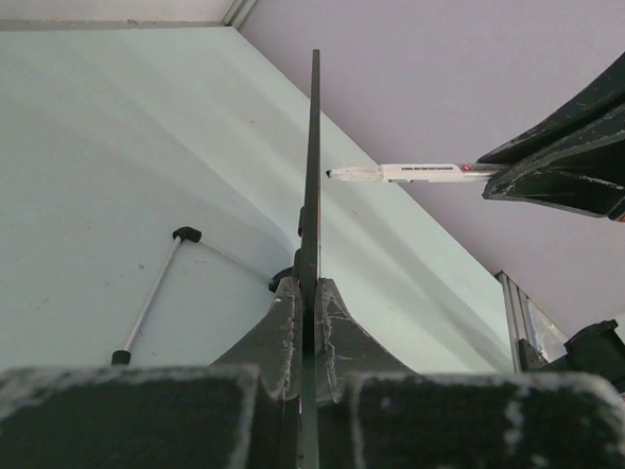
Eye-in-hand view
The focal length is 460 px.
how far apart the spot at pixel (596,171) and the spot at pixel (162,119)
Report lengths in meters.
About 0.416 m

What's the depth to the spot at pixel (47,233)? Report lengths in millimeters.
About 319 mm

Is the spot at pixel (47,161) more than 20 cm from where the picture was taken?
Yes

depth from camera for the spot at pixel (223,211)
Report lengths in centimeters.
About 46.4 cm

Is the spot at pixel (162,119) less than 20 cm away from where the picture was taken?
No

